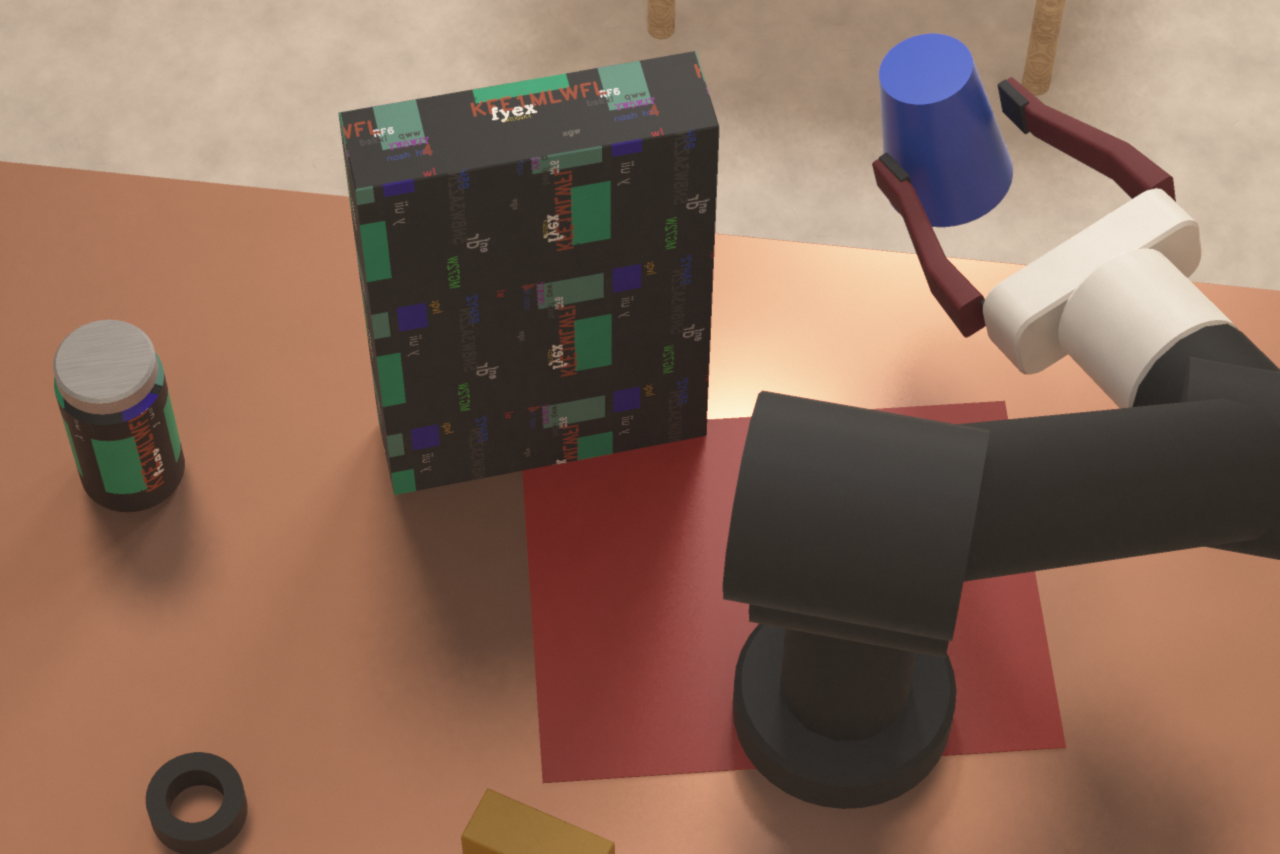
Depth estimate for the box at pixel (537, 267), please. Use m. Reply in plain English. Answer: Its depth is about 1.56 m.
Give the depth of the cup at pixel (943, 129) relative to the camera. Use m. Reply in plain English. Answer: I'd estimate 1.61 m.
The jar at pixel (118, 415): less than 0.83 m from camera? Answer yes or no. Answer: no
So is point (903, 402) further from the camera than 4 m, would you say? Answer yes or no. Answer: no
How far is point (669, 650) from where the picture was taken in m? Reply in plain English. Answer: I'd say 1.66 m.
